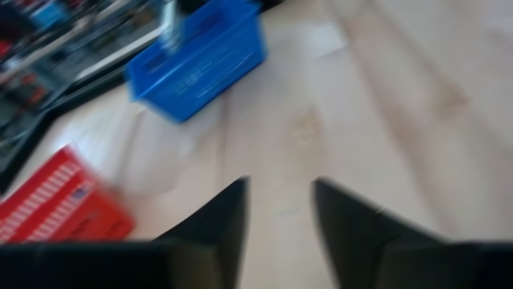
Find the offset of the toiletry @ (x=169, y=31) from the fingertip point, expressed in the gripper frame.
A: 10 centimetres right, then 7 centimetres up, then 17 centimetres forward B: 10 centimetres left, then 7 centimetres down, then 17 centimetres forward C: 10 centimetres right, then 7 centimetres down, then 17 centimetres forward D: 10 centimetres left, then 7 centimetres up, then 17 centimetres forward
D
